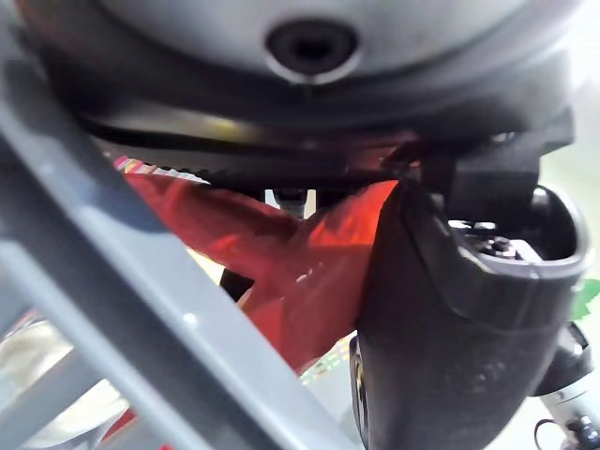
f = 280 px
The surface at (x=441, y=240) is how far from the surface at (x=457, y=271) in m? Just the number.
0.006
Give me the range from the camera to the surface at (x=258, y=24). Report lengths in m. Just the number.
0.038
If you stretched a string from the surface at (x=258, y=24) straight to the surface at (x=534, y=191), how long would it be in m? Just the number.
0.054
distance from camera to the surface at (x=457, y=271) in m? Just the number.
0.045
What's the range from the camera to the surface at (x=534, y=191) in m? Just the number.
0.051
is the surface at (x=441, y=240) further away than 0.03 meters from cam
yes
